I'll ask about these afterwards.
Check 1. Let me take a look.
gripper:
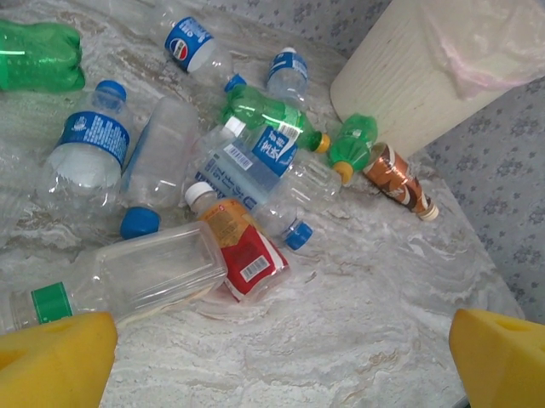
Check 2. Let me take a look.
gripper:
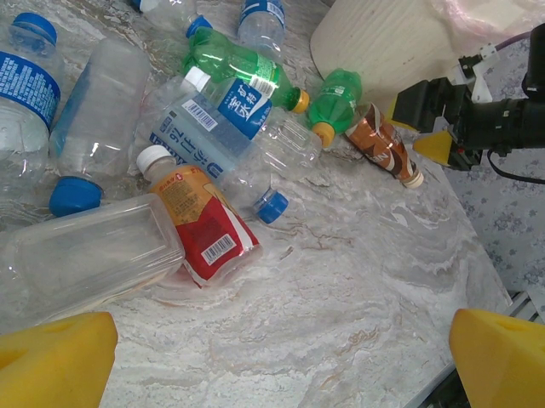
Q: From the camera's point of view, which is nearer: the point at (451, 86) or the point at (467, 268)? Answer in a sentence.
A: Of the point at (451, 86) and the point at (467, 268), the camera is closer to the point at (451, 86).
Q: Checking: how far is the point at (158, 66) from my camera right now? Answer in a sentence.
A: The z-distance from the camera to the point at (158, 66) is 37.2cm.
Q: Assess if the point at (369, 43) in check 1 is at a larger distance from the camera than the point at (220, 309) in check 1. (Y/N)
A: Y
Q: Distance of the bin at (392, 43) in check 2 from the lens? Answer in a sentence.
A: Relative to the camera, the bin at (392, 43) in check 2 sits at a depth of 46.9cm.
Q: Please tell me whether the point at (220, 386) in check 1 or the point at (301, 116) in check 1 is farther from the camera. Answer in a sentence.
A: Comparing how far the point at (220, 386) in check 1 and the point at (301, 116) in check 1 are from the camera, the farther is the point at (301, 116) in check 1.
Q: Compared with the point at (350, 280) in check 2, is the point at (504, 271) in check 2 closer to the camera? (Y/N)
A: N
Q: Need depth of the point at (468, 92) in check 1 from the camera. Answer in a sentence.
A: The distance between the camera and the point at (468, 92) in check 1 comes out to 49.3cm.
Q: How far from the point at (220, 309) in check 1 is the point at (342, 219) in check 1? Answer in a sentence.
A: The estimated distance from the point at (220, 309) in check 1 to the point at (342, 219) in check 1 is 23.6cm.
